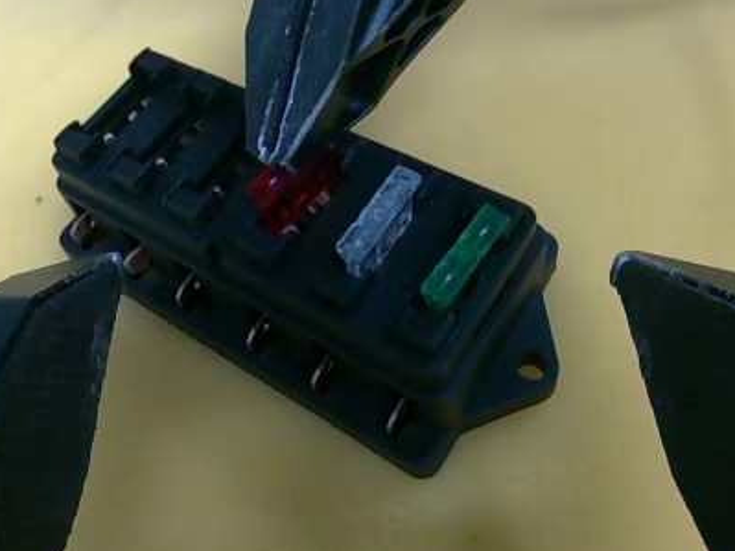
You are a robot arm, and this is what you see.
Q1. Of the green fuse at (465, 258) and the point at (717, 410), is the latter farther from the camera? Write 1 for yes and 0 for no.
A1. 0

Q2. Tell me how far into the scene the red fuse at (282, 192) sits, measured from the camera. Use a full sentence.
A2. Along the camera's viewing axis, the red fuse at (282, 192) is 12.4cm out.

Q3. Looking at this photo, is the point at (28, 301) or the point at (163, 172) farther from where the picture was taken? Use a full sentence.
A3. Given the point at (28, 301) and the point at (163, 172), the farther one from the lens is the point at (163, 172).

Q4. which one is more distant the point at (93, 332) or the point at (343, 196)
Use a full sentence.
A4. In terms of distance to the camera, between the point at (93, 332) and the point at (343, 196) the larger belongs to the point at (343, 196).

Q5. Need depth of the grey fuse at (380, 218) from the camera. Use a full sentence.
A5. The camera sees the grey fuse at (380, 218) at a depth of 11.9cm.

